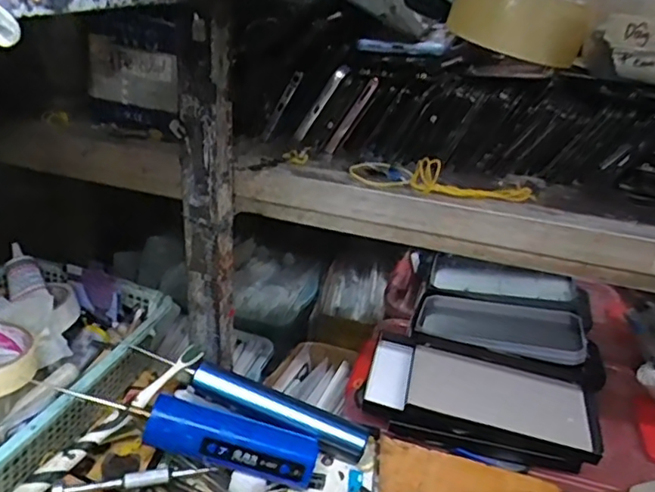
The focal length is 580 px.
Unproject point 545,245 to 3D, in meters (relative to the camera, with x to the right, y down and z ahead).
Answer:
(0.151, 0.000, 0.398)

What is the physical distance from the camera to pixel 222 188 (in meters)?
0.439

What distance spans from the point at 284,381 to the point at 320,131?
34.1 cm

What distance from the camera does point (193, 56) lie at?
0.382 meters

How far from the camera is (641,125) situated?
0.405 meters

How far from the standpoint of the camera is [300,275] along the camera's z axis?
3.109 ft

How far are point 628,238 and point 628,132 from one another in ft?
0.277

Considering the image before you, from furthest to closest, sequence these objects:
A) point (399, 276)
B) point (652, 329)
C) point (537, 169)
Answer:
point (399, 276) → point (652, 329) → point (537, 169)

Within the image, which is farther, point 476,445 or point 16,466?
point 476,445

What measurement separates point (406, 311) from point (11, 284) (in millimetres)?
447

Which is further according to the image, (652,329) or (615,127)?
(652,329)

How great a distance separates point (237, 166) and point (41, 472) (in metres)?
0.266

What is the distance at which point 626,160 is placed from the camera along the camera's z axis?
41.9 centimetres

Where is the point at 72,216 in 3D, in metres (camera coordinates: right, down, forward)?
(-0.373, -0.044, 0.843)

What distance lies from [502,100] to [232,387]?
12.23 inches

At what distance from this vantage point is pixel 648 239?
0.376 metres

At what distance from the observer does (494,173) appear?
1.484 feet

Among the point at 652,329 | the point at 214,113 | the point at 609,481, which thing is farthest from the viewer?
the point at 652,329

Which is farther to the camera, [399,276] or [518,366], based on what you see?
[399,276]

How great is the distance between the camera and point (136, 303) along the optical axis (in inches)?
22.15

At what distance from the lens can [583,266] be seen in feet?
1.304

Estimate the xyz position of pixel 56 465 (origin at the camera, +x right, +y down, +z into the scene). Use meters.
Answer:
(-0.198, 0.160, 0.420)

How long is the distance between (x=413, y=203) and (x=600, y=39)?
6.62 inches
